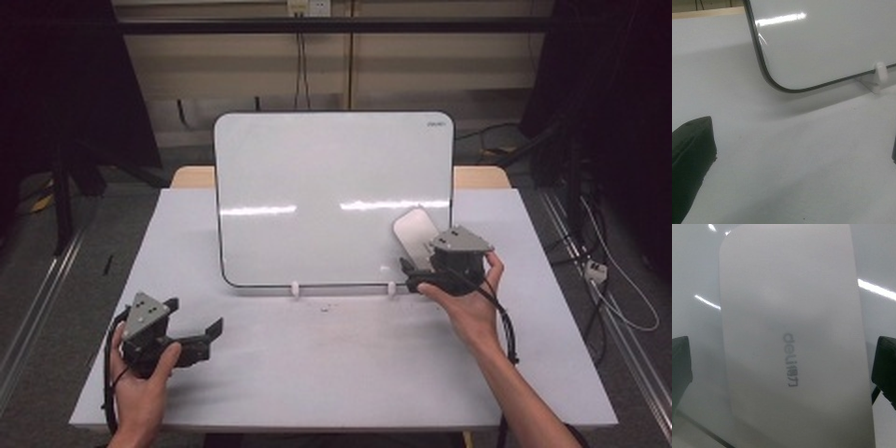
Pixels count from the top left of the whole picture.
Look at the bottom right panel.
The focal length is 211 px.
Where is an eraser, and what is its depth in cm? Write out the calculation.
Location: (791, 313)
Edge pixels: (724, 341), (862, 328)
Apparent size = sqrt((862 - 724)^2 + (341 - 328)^2) = 139 px
Actual size ≈ 7.3 cm
Distance from the camera = focal length * actual size / apparent size = 211 * 7.3 / 139 = 11.1 cm
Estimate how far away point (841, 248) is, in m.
0.107
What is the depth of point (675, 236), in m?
0.132
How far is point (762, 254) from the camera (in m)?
0.115
